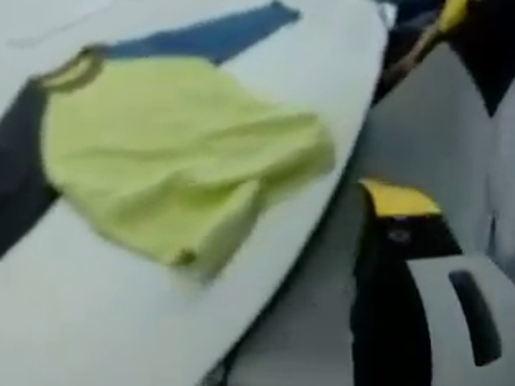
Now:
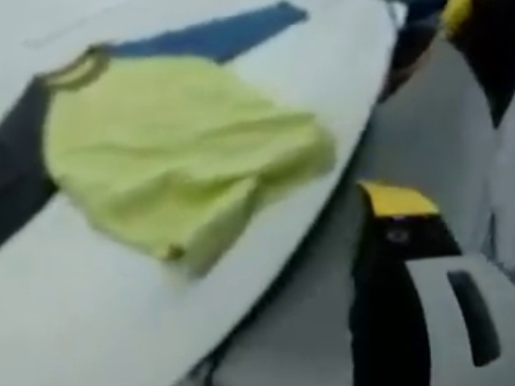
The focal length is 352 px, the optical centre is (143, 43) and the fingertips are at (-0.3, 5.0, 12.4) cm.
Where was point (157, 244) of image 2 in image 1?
[164, 250]
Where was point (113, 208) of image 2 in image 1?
[118, 214]
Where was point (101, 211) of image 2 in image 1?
[106, 218]
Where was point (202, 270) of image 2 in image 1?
[212, 274]
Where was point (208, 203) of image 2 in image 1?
[215, 206]
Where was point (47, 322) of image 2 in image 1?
[55, 333]
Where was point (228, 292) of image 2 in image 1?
[238, 296]
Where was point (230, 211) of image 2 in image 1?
[237, 214]
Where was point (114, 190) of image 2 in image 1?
[119, 195]
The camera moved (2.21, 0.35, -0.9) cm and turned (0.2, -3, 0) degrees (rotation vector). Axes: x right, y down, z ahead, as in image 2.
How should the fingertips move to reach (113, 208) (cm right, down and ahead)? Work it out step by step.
Same point in image 1: (118, 214)
Lens distortion: large, but it mostly cancels out here
Corrected for the turn = (118, 214) rotated by (-0.2, 3, 0) degrees = (136, 215)
Parallax in x = 136 - 113 = 23 px
Pixels from centre = 136 - 143 = -7 px
Depth = (focal length · move right - pixels from centre · move ahead) / parallax = (352 · 2.21 - (-7) · (-0.9)) / 23 = (777.92 - 6.3) / 23 = 771.62 / 23 = 33.5 cm
Right of the camera ≈ -3.2 cm
Down from the camera ≈ 17.1 cm
From the fingertips = (right, down, depth) - fingertips = (-3.2, 17.1, 33.5) - (-0.3, 5.0, 12.4) = (-2.9, 12.1, 21.1) cm
Between the fingers? no
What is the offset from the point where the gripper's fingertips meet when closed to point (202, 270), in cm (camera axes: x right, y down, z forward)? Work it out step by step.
Same point in image 1: (212, 274)
Lens distortion: large, but it mostly cancels out here
Corrected for the turn = (212, 274) rotated by (-0.2, 3, 0) degrees = (232, 278)
Parallax in x = 232 - 202 = 30 px
Pixels from centre = 232 - 143 = 89 px
Depth = (focal length · move right - pixels from centre · move ahead) / parallax = (352 · 2.21 - 89 · (-0.9)) / 30 = (777.92 - (-80.1)) / 30 = 858.02 / 30 = 28.6 cm
Right of the camera ≈ 5.7 cm
Down from the camera ≈ 22.1 cm
From the fingertips = (right, down, depth) - fingertips = (5.7, 22.1, 28.6) - (-0.3, 5.0, 12.4) = (6.0, 17.1, 16.2) cm
Between the fingers? no
